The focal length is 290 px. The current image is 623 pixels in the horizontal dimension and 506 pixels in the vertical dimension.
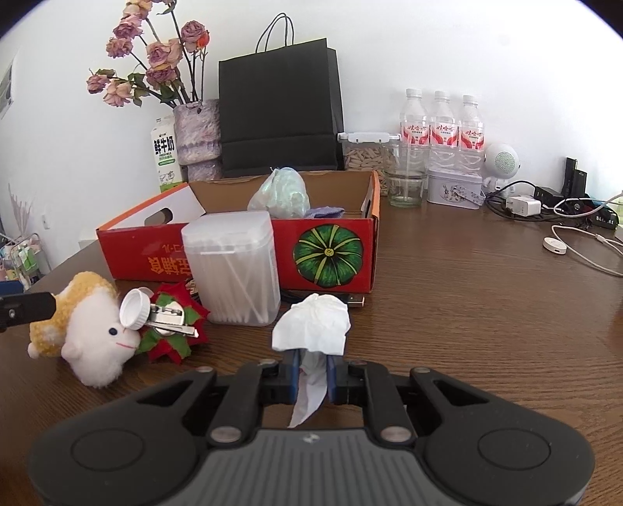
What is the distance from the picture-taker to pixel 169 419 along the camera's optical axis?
0.057m

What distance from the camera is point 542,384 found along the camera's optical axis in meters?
0.146

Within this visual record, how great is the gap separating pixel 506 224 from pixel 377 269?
0.969 feet

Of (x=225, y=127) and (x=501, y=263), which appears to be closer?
(x=501, y=263)

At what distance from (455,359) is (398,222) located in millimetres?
276

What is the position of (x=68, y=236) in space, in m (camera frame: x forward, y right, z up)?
(1.073, -1.240, 0.228)

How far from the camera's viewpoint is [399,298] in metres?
0.251

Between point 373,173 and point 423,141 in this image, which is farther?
point 423,141

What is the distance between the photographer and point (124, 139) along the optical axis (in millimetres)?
737

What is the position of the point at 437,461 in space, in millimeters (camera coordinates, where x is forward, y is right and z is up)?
(45, 24, -35)

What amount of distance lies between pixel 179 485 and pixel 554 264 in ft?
1.380

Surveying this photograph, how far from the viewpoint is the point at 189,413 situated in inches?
2.49

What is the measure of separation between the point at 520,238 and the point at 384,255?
236 millimetres

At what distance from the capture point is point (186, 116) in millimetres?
534

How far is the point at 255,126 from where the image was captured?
0.534 m

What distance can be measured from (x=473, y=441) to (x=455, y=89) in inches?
26.86

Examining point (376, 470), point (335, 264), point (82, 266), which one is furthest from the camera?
point (82, 266)

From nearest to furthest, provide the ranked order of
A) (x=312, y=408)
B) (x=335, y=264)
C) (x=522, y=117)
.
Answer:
(x=312, y=408)
(x=335, y=264)
(x=522, y=117)

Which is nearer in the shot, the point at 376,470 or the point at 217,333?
the point at 376,470

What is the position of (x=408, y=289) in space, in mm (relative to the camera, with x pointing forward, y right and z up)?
(263, 90, -7)

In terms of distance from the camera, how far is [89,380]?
15.2 cm

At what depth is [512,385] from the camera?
0.153m

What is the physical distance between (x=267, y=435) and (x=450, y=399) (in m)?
0.053
